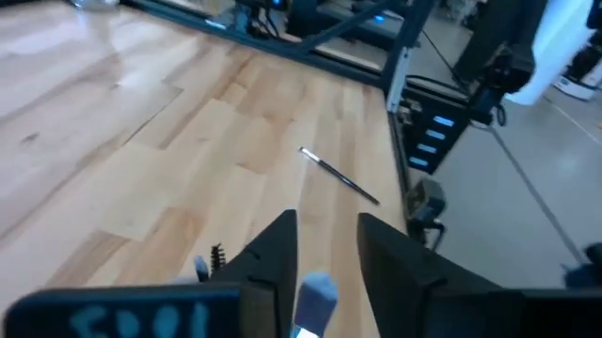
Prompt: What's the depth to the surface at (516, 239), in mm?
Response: 1851 mm

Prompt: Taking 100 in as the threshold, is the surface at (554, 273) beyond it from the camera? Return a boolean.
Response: false

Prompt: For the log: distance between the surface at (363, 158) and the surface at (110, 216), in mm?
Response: 346 mm

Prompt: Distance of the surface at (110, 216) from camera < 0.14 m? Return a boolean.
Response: false

